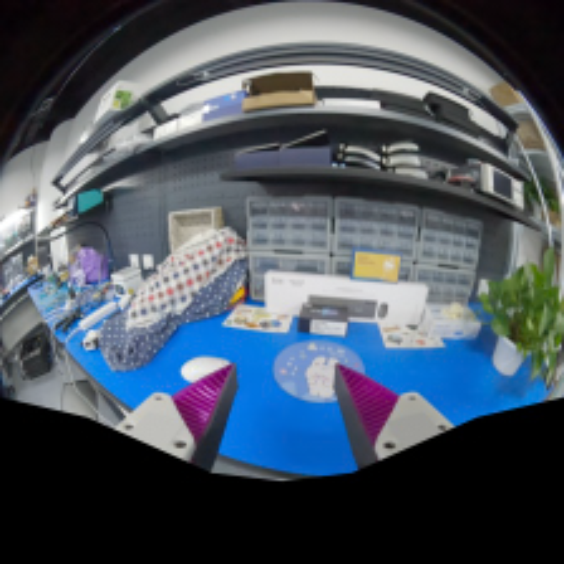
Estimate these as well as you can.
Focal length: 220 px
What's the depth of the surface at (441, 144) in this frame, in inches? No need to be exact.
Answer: 22
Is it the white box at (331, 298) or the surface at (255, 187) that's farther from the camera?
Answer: surface at (255, 187)
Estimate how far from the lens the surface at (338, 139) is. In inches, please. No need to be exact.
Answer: 27
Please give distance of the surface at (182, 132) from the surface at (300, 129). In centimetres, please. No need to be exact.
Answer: 46
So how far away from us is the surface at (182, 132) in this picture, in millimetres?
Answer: 627
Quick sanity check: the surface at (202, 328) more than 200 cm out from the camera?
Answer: Nope
